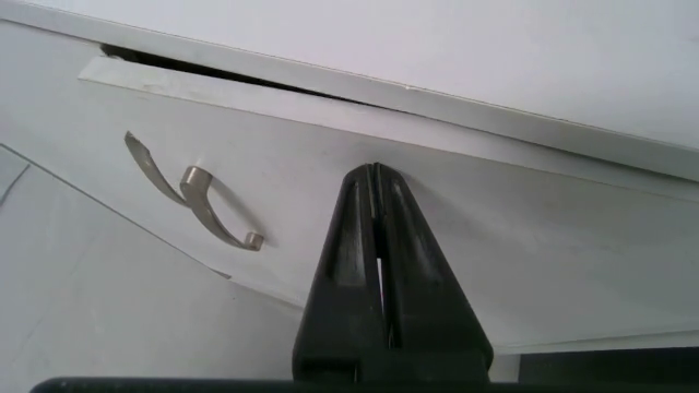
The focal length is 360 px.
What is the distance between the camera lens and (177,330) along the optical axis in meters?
0.916

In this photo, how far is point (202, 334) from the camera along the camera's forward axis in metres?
0.904

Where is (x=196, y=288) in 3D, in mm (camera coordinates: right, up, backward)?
(-411, -251, -962)

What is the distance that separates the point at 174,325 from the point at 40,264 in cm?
51.1

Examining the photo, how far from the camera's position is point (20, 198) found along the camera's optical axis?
1.201 meters

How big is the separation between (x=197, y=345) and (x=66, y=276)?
0.485 metres

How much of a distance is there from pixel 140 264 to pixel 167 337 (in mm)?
238

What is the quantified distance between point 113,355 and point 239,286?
36.5 centimetres

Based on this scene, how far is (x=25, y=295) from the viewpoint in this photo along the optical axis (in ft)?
3.336

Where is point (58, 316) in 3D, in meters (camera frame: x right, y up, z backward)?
(-0.798, -0.331, -0.974)

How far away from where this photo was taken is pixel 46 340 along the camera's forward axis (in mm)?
950

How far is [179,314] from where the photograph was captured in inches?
36.79

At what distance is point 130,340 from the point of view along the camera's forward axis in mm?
920

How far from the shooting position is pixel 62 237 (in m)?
1.101
